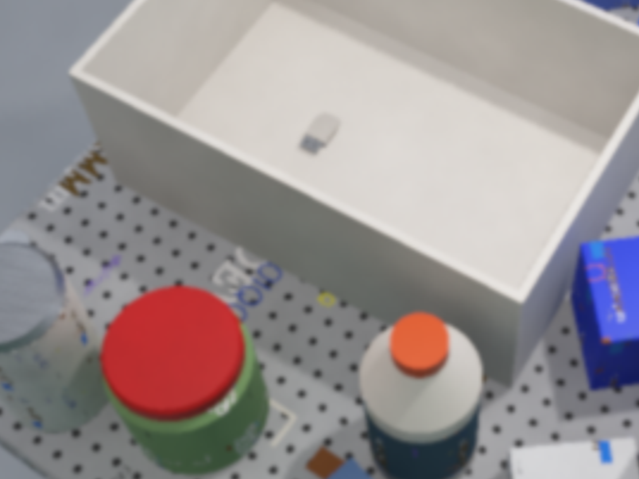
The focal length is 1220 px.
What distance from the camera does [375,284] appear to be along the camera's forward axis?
2.395 ft

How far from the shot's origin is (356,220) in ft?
2.208

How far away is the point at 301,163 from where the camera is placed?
2.731 ft

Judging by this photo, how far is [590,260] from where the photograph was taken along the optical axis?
69.9cm

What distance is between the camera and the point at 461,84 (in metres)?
0.854

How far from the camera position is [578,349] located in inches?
29.53

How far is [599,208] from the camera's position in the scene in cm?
72.7

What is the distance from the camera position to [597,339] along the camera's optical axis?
0.690m

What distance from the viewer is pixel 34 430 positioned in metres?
0.752

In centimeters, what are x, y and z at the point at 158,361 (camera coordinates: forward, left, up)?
(66.6, 8.4, -6.4)
